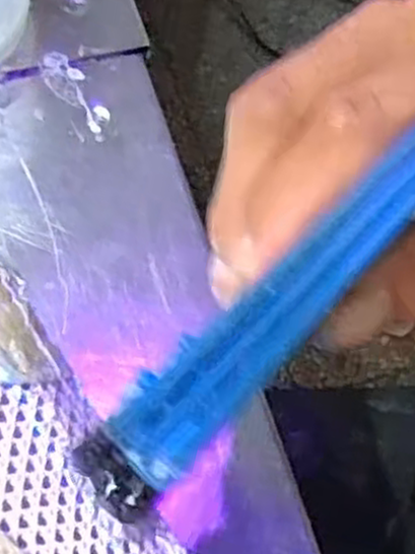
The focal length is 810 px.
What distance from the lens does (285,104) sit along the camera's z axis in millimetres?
184

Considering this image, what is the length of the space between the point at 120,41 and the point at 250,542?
24.9 cm

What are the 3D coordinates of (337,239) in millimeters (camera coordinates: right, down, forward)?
(26, -8, 163)

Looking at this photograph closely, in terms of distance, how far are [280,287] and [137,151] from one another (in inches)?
8.83

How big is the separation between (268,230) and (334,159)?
0.022m

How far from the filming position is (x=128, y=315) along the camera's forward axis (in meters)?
0.341

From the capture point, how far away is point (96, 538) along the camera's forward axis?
20.1 centimetres

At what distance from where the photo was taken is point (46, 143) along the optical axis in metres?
0.379

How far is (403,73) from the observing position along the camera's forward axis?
6.98 inches

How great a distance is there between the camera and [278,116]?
184mm

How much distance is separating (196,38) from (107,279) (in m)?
1.073

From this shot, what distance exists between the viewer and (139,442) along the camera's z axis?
0.197 metres

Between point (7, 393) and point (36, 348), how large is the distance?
0.047 ft

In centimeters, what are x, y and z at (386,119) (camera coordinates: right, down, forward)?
(3.8, -3.3, 16.9)

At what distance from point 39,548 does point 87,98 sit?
0.249 meters

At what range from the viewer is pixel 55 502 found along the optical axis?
0.202 meters

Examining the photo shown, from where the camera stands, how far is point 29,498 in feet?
0.660

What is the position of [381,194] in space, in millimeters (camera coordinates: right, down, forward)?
(34, -16, 159)
